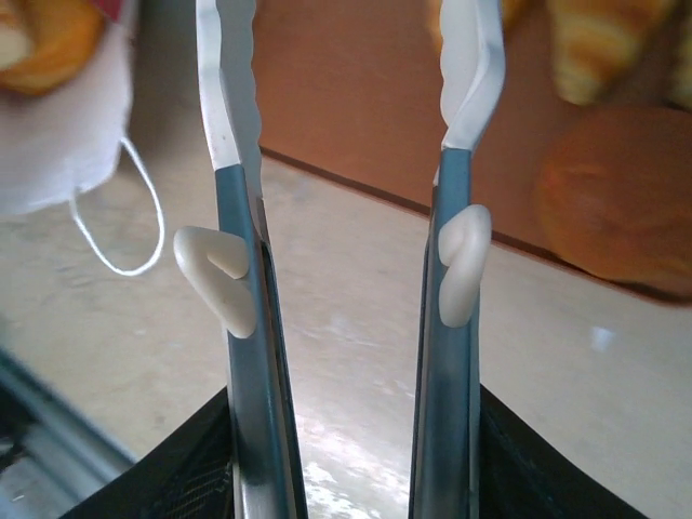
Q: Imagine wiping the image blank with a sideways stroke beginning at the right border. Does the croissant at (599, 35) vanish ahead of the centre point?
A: Yes.
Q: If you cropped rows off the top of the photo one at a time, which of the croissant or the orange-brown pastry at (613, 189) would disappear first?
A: The croissant.
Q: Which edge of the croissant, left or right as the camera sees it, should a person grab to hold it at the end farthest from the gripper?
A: Right.
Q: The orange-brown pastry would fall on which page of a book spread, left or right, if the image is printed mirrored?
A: Left.
